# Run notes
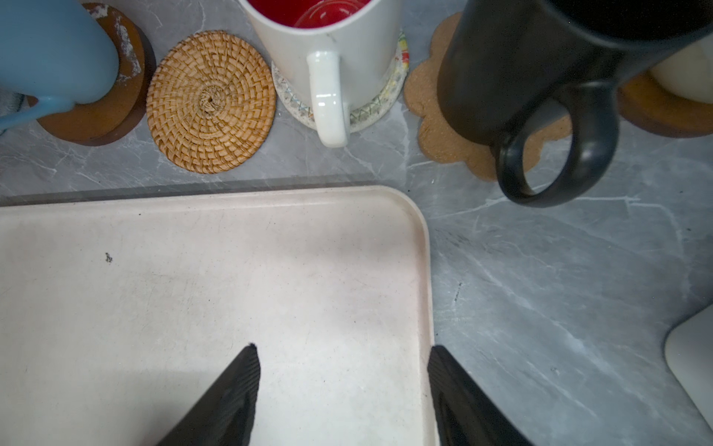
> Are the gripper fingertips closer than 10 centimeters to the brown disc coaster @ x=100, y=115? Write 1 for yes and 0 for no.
0
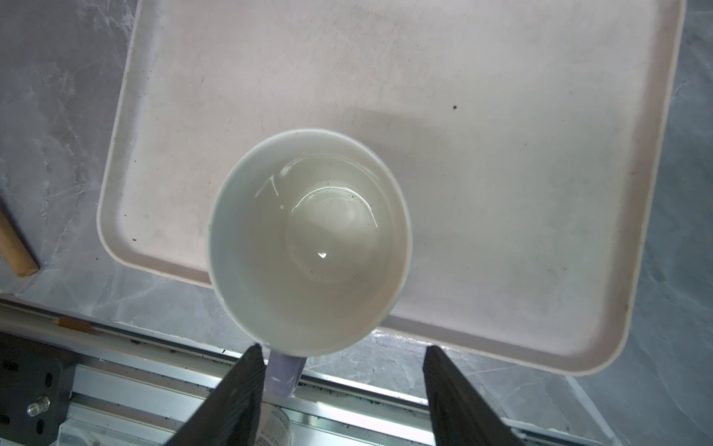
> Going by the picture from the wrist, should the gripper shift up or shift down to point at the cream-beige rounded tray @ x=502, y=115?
Up
